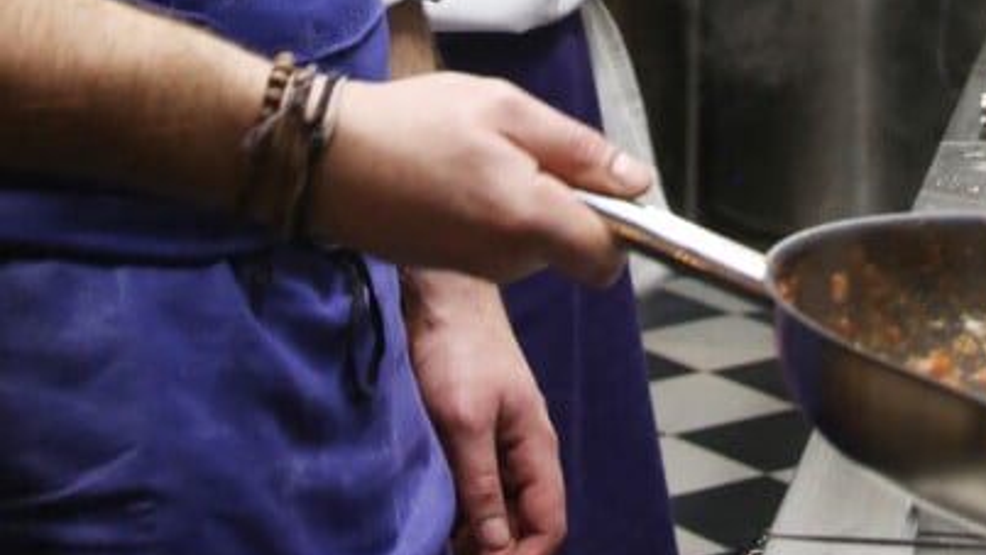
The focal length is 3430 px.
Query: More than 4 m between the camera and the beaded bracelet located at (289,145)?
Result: Nope.
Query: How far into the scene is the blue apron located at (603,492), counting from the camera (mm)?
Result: 2686 mm.
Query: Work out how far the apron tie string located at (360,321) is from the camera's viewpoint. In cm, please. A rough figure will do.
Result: 193 cm.
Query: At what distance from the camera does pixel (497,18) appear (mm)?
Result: 2507 mm.
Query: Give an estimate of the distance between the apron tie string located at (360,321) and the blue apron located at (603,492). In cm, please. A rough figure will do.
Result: 77 cm.
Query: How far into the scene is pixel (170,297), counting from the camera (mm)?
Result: 1845 mm.
